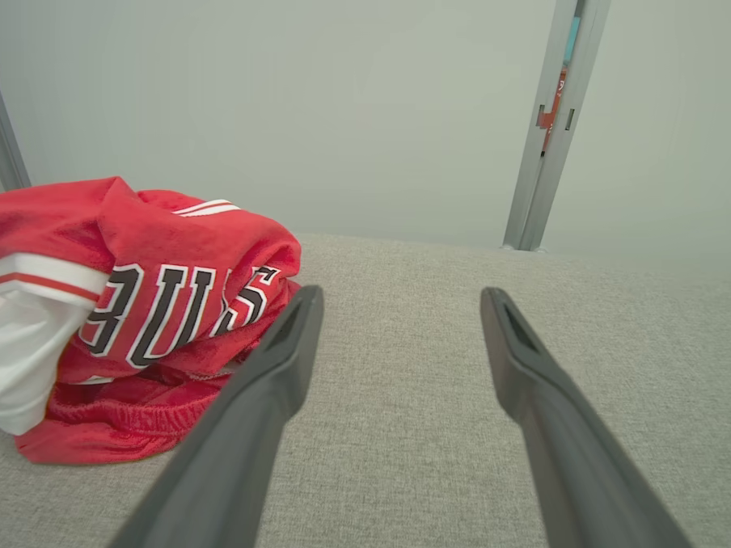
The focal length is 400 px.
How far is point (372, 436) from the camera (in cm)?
22.7
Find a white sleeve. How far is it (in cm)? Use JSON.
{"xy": [14, 328], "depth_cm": 17.9}
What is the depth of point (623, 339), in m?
0.314
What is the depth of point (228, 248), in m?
0.218
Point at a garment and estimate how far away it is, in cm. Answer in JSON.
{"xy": [128, 285], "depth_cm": 17.8}
